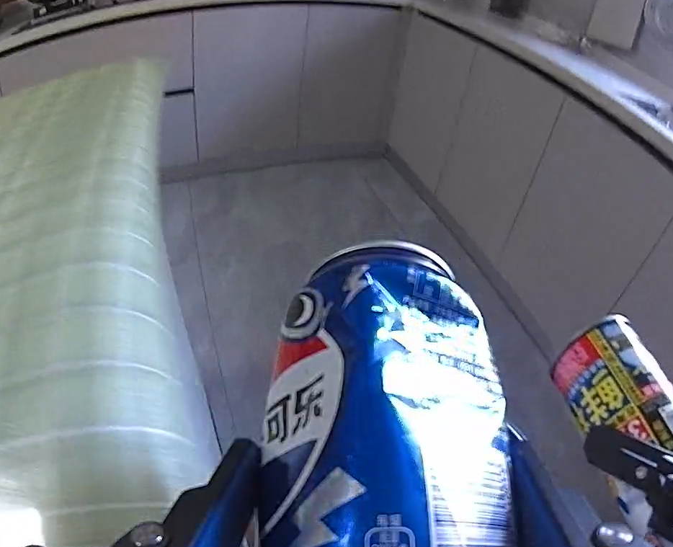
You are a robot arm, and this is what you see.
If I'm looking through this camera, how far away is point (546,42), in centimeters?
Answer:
Roughly 126.6 cm.
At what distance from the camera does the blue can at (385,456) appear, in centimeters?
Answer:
Roughly 8.2 cm.
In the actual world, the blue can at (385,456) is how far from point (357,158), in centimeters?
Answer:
Roughly 207.6 cm.
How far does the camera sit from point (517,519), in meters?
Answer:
Roughly 0.081 m.
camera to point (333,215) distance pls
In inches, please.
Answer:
Roughly 67.5 in.
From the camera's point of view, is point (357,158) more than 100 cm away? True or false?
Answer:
True.
